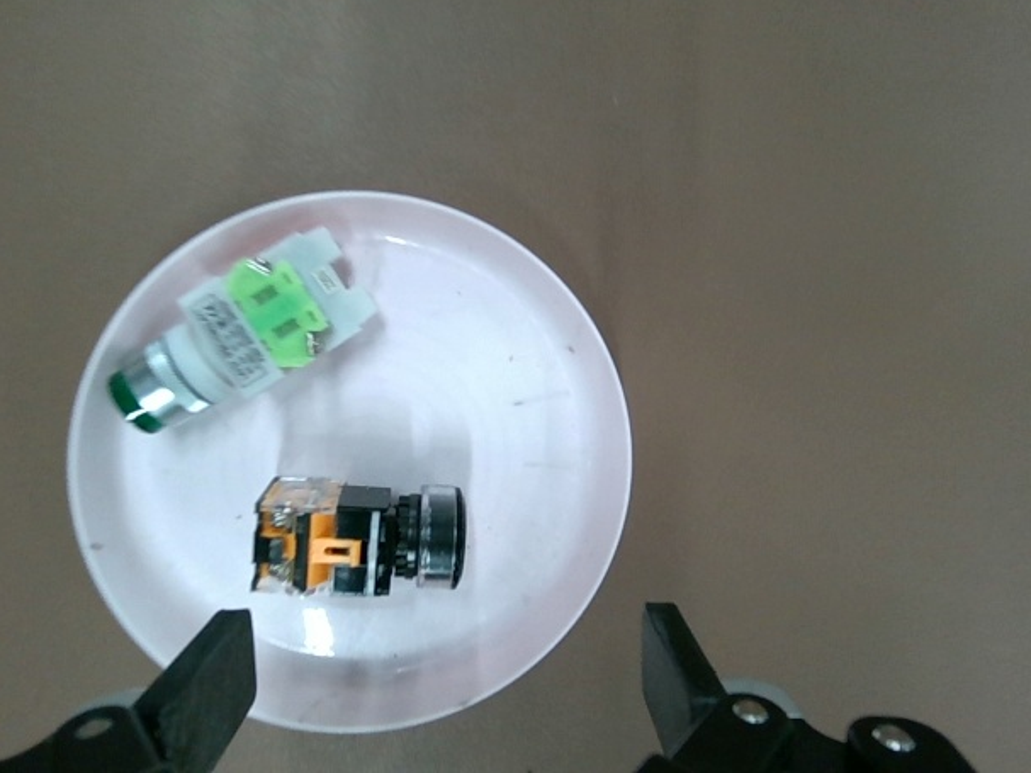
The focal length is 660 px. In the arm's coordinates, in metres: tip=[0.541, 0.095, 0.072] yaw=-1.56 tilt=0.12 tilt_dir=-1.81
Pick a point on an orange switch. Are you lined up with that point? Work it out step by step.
Orange switch: at (352, 547)
Going straight down, the gripper lands at: (444, 547)
Error right in the image ≈ -0.028 m
Error up in the image ≈ 0.004 m
Image right, in the arm's axes = (cos(yaw), sin(yaw)) = (cos(-1.56), sin(-1.56)) = (0.011, -1.000)
Image up, in the arm's axes = (-sin(yaw), cos(yaw)) = (1.000, 0.011)
Move = error right × image right + error up × image up = -0.028 × (0.011, -1.000) + 0.004 × (1.000, 0.011) = (0.004, 0.028) m
Goal = tip + move = (0.541, 0.095) + (0.004, 0.028) = (0.545, 0.123) m
Length of the move = √(0.004² + 0.028²) = 0.028 m
Lined up (within 0.02 m)? 0.028 ≥ 0.02, so no
